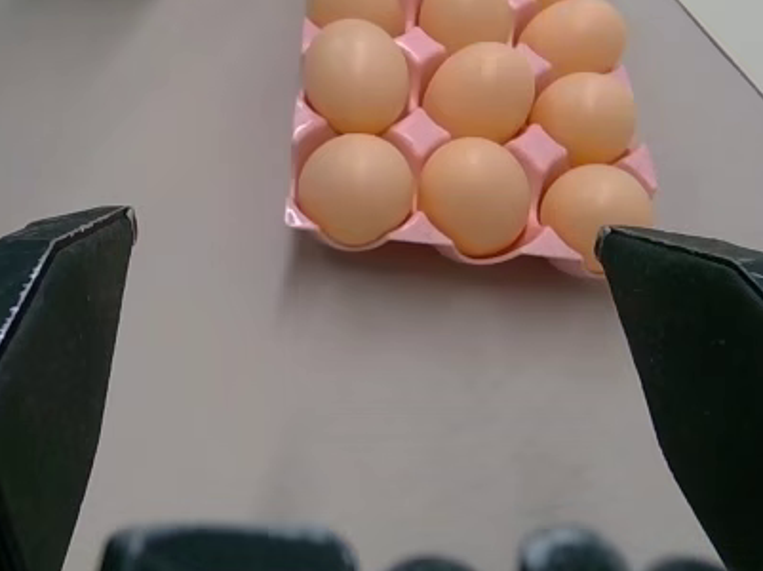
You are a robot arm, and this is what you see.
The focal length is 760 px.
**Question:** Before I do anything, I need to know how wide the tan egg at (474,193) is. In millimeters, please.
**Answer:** 41 mm

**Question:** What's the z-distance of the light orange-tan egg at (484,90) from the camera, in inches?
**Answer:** 11.0 in

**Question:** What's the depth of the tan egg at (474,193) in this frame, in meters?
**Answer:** 0.252 m

